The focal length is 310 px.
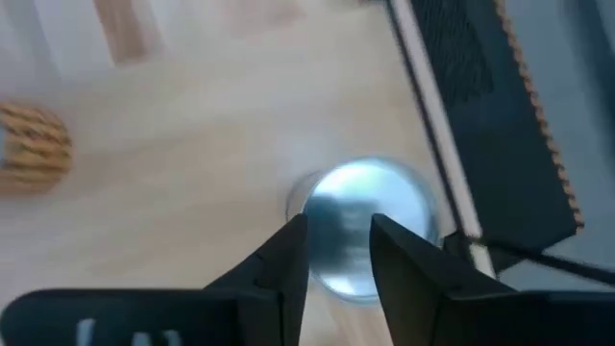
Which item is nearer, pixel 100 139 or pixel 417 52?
pixel 100 139

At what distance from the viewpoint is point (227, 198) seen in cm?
22.5

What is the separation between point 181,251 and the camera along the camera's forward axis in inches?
8.63

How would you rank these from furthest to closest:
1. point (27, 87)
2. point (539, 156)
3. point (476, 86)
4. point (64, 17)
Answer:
point (539, 156)
point (476, 86)
point (64, 17)
point (27, 87)

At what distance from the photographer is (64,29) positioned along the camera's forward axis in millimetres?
253

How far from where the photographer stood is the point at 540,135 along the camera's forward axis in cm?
125.4

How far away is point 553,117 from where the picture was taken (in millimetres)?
1311

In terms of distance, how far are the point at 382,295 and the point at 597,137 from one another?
5.770ft

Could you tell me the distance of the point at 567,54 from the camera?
52.58 inches

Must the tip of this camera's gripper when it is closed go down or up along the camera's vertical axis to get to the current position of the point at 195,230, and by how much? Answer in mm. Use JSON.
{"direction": "down", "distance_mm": 21}

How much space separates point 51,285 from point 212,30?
228mm

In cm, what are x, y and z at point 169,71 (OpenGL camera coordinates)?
(-10.1, 7.4, -22.2)

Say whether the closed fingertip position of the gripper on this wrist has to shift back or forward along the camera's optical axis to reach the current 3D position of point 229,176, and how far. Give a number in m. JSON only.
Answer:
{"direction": "forward", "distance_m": 0.116}

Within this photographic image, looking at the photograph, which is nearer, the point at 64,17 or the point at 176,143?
the point at 176,143

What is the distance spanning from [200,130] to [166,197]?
5.3 cm

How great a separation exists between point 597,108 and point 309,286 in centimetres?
169.1

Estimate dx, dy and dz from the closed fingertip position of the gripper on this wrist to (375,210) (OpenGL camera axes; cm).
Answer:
(1.4, 0.4, -1.1)

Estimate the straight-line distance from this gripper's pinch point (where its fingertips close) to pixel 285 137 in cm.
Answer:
13.4

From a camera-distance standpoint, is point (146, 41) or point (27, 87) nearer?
point (27, 87)

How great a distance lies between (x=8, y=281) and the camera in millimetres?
203

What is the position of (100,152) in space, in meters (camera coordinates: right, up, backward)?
(-0.146, 0.015, -0.213)

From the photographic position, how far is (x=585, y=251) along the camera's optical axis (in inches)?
51.59

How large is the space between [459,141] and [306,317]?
47.9cm

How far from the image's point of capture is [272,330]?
5.1cm

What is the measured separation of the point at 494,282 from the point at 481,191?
4.170ft

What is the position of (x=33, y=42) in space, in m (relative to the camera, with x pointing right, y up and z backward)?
(-0.225, 0.106, -0.249)

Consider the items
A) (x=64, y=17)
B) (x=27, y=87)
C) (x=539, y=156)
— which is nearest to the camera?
(x=27, y=87)
